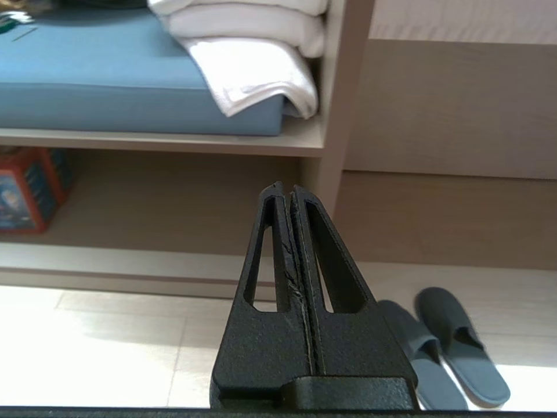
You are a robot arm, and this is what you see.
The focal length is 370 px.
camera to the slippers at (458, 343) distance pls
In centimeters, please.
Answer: It's roughly 80.0 centimeters from the lens.
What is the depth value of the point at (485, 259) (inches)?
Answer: About 39.4 inches.
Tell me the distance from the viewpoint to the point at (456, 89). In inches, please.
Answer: Depth: 41.8 inches.
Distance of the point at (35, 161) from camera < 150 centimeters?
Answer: yes
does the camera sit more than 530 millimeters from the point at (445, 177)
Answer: yes
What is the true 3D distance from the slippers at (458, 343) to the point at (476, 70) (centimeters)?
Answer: The distance is about 70.8 centimeters.
